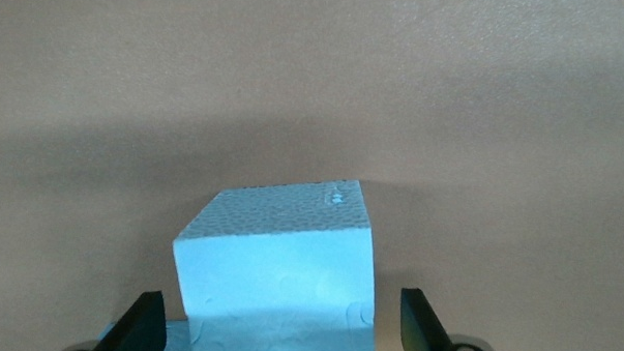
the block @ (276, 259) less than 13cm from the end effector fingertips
Yes
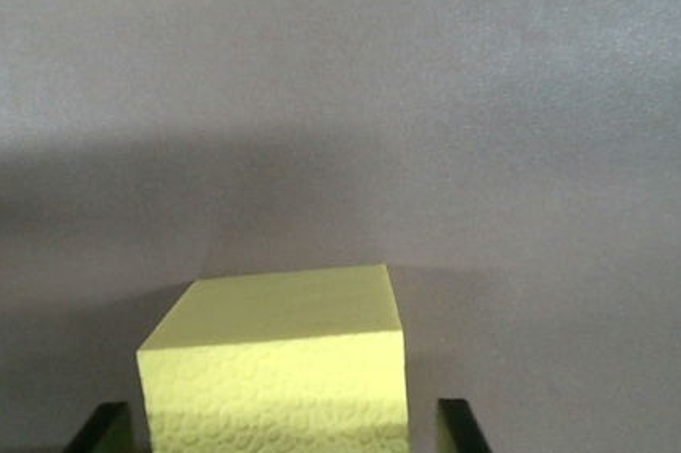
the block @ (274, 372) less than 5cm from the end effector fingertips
Yes
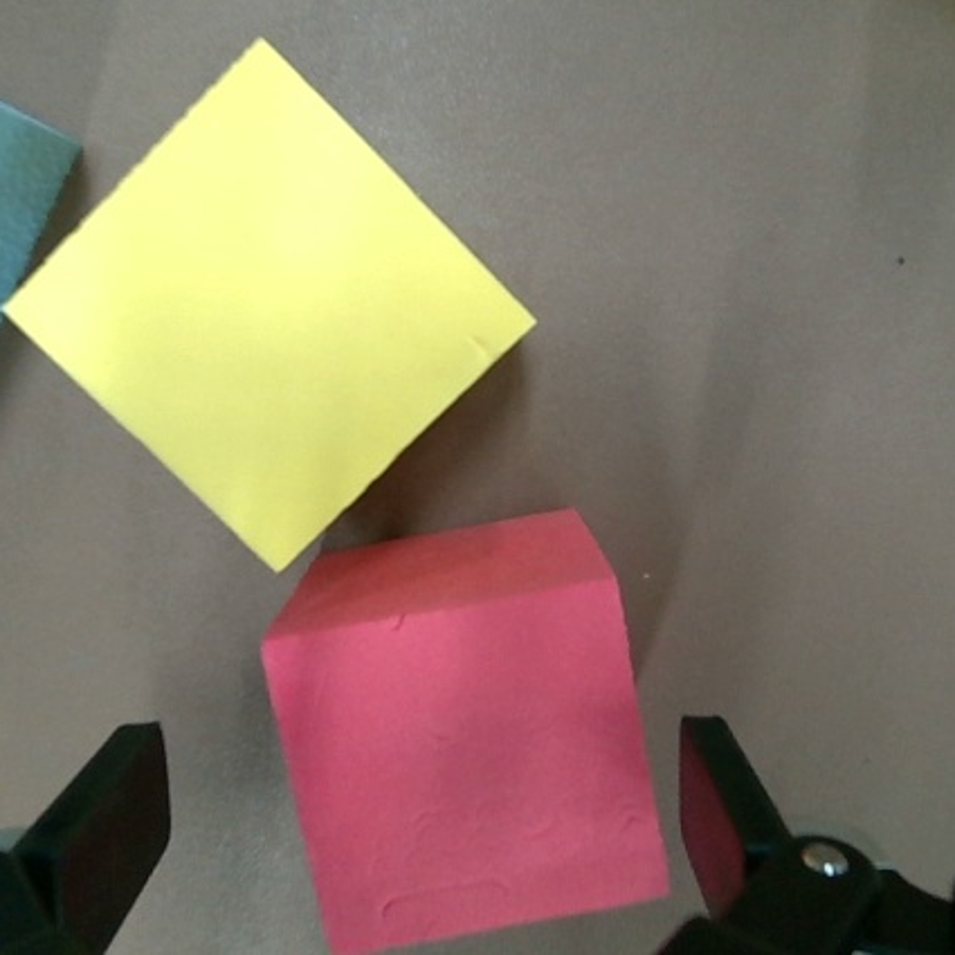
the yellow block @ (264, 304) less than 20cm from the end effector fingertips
Yes
